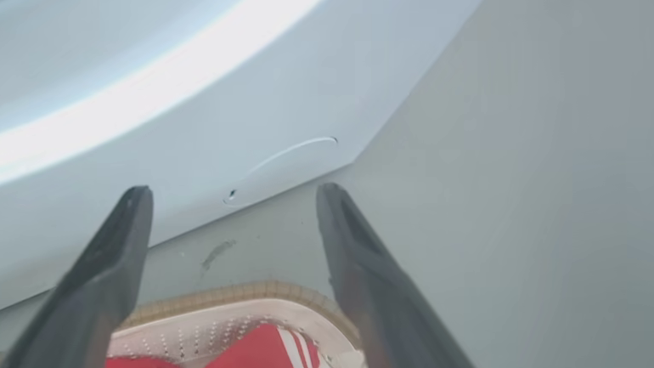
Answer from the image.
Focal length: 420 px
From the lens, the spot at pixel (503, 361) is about 45 cm away.
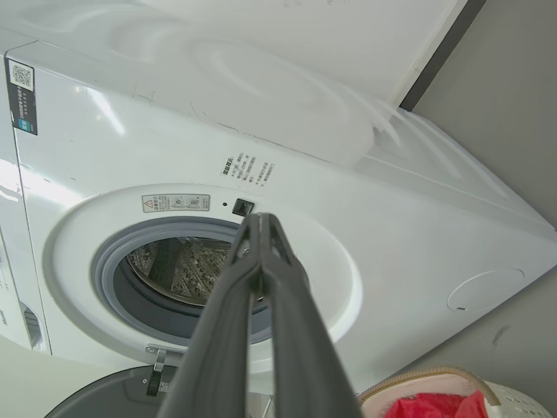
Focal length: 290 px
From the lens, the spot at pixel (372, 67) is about 81 cm away.
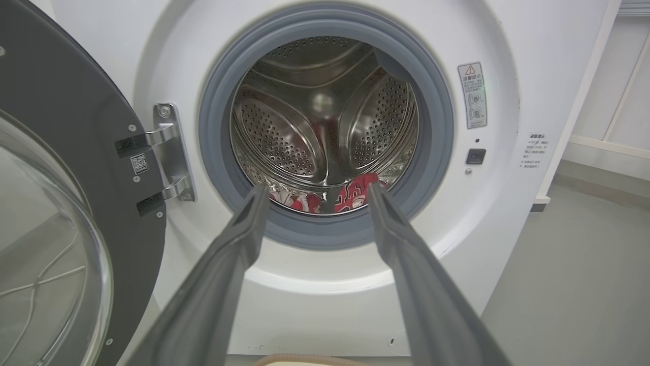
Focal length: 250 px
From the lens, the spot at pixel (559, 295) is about 68 cm away.
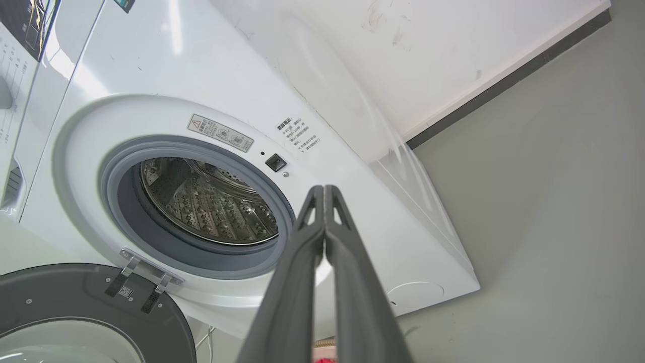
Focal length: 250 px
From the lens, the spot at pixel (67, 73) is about 27 cm away.
